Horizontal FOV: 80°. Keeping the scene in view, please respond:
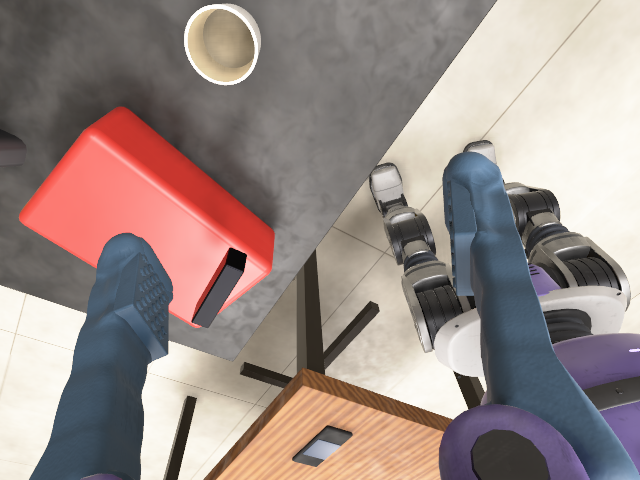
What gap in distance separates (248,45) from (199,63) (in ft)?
0.225

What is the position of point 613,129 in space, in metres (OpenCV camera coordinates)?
(1.025, -0.386, 1.333)

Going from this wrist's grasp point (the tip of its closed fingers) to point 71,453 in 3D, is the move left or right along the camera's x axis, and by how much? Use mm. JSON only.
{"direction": "left", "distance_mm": 38}

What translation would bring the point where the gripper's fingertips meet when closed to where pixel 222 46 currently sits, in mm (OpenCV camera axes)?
(-101, -212, 291)

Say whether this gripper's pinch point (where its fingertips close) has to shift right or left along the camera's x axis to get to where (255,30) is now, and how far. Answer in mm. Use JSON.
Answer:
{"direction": "left", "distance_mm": 56}

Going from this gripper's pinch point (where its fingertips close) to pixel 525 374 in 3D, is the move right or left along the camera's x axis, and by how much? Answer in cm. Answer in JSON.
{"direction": "right", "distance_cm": 4.2}

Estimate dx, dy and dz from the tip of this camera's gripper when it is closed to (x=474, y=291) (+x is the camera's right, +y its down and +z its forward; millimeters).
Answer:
(47, 17, -39)

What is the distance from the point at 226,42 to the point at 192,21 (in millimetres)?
71

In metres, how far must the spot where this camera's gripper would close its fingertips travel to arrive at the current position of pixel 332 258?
1.454

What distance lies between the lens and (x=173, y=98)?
0.460 meters

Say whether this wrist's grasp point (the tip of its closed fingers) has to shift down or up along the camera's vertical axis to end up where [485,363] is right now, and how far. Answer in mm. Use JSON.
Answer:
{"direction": "down", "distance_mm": 29}

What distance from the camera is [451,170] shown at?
0.116 m

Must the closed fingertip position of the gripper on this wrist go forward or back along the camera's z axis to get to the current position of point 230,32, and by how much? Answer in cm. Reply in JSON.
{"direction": "forward", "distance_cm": 28.4}

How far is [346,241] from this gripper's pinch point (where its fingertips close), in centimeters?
141.0

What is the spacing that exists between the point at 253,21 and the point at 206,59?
0.211 ft

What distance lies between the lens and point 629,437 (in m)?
0.457

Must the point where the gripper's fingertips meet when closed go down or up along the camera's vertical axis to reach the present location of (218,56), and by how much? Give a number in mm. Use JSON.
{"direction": "up", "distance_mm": 203}

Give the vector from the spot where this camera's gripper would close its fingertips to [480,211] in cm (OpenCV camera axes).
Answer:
(5.0, -0.3, -3.5)

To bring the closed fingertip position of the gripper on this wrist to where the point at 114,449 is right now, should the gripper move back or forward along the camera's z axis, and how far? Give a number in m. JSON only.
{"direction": "back", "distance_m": 0.060}

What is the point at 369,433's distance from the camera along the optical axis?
979 millimetres
